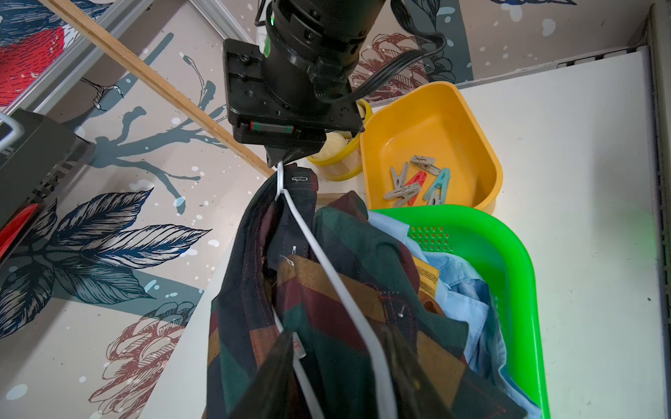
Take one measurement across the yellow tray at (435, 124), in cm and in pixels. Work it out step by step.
Real size ≈ 20.4 cm
Opposite edges: (359, 143), (492, 148)
Size in pixels = √((492 - 359)² + (148 - 143)²) = 133 px
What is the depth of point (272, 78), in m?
0.15
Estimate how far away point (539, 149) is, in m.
0.31
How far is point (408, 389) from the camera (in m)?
0.06
